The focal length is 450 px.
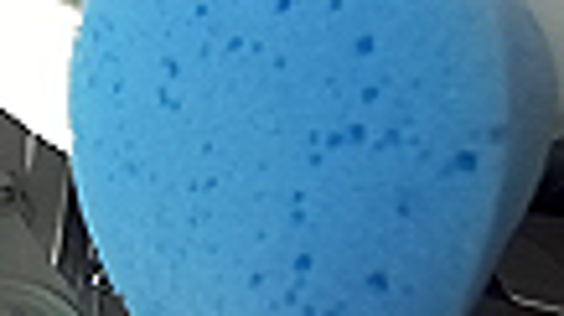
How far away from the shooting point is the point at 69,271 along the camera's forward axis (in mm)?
1216

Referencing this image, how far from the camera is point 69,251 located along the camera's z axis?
119.2cm

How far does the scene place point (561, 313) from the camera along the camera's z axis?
308 mm

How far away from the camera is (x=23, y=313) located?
738mm
